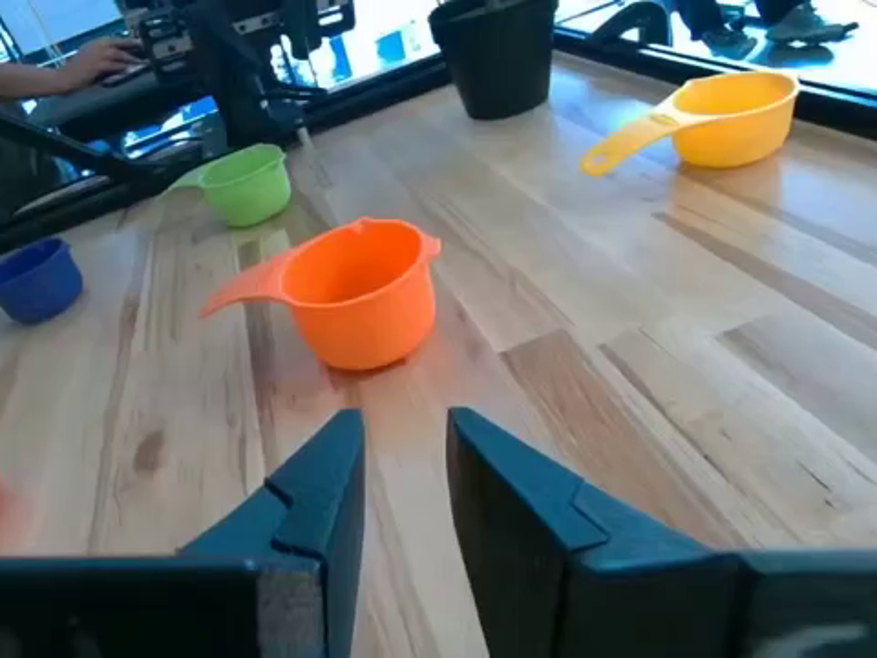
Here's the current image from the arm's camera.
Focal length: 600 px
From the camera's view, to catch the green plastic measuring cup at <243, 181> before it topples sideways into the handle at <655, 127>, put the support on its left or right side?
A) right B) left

A

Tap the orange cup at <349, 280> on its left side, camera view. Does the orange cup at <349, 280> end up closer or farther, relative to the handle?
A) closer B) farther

A

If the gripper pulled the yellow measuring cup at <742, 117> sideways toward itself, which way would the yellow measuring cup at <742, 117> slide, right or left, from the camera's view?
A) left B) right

A

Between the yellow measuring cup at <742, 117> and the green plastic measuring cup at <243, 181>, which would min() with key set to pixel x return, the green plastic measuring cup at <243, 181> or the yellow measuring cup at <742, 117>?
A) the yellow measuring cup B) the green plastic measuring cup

B

